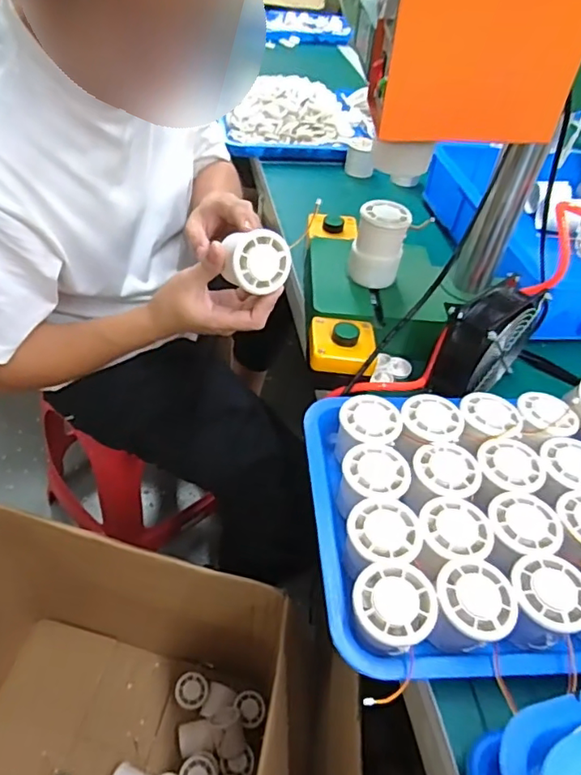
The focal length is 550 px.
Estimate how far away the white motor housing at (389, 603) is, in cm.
39.9
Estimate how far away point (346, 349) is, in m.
0.57
